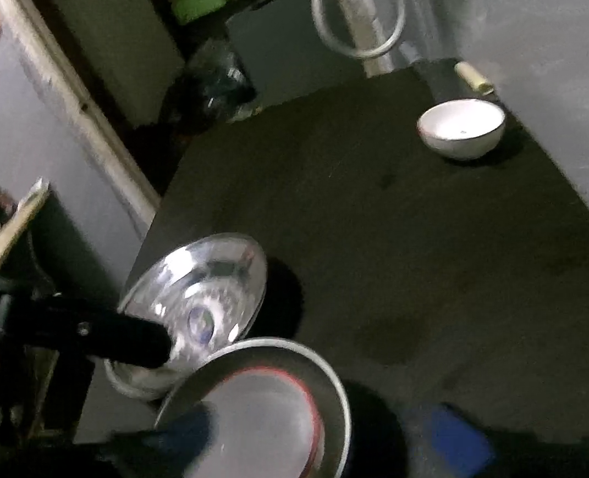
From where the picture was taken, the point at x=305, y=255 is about 36.8 centimetres away.
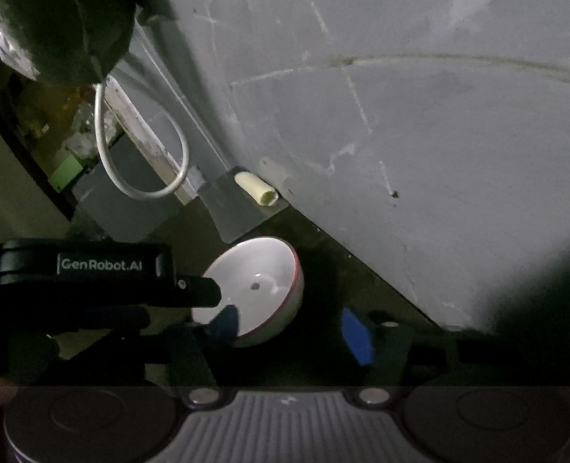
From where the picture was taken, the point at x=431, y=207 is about 9.2 centimetres away.
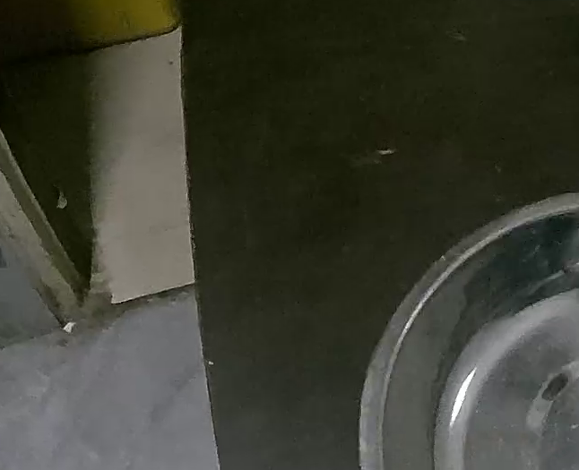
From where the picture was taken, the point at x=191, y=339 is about 113.9 centimetres away.
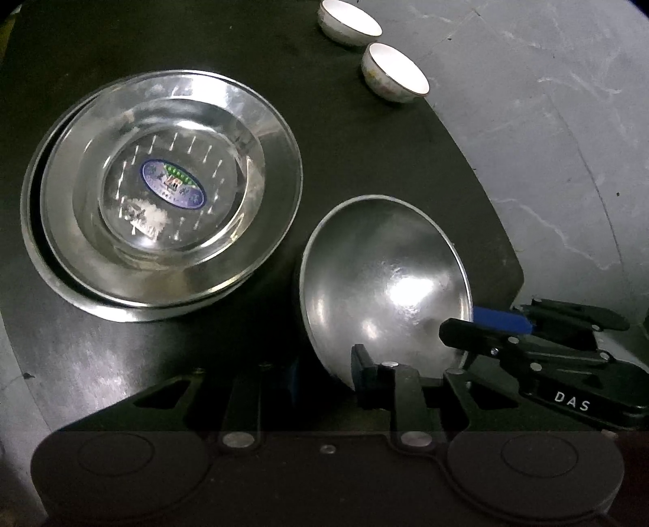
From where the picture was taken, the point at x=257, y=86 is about 21.9 centimetres away.
